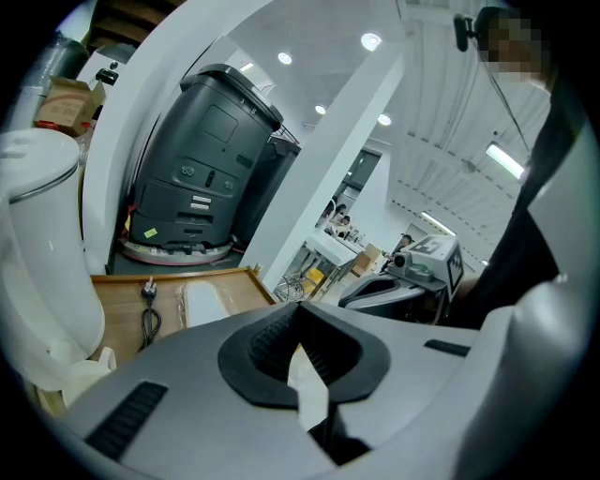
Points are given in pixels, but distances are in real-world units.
Query: How far would I have to move to get from the spot at 361,189 to the spot at 398,291 in a straight line?
Result: 260.2 in
Query: What's the front-to-back distance from the spot at 355,271 to the spot at 361,189, relative to the camera?
Result: 80.5 in
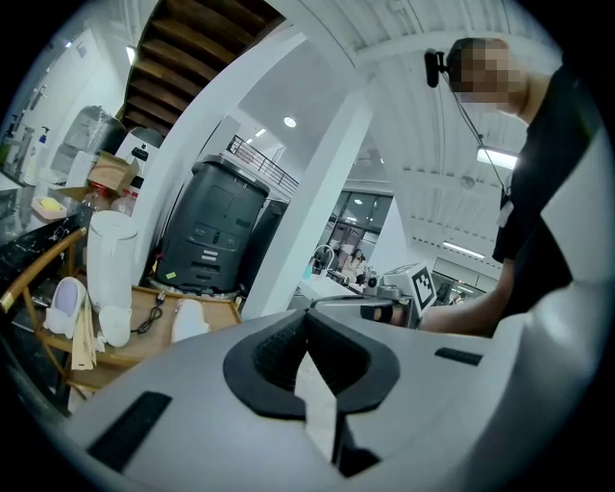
Query: How far would I have to move to get from the spot at 352,212 to the spot at 275,119 in a straight line?
Result: 208.3 in
Query: What's the front-to-back distance from the spot at 420,284 to the spot at 232,298, relative to the camera?
Result: 36.0 in
